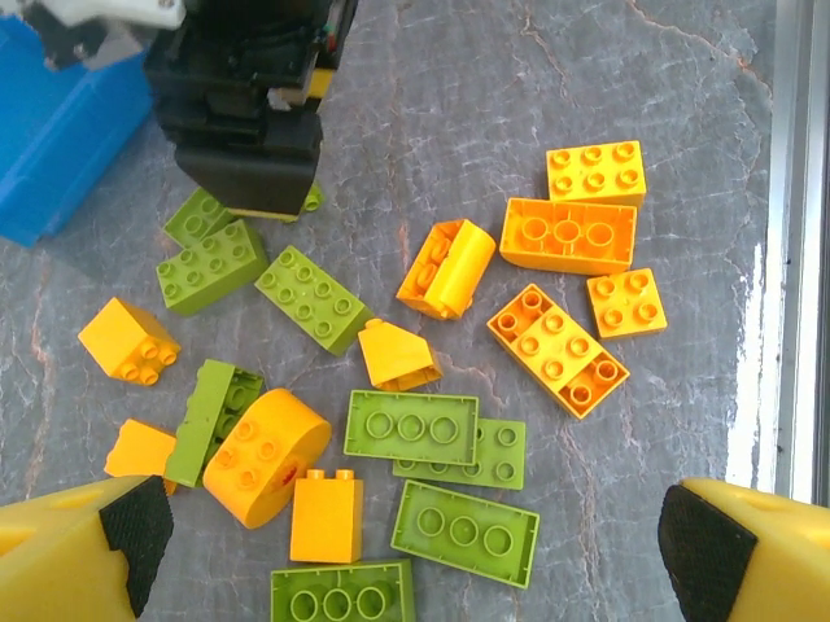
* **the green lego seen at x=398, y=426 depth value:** 246 millimeters
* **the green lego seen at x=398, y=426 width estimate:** 31 millimeters
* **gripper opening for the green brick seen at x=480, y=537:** 32 millimeters
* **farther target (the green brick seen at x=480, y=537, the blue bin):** The blue bin
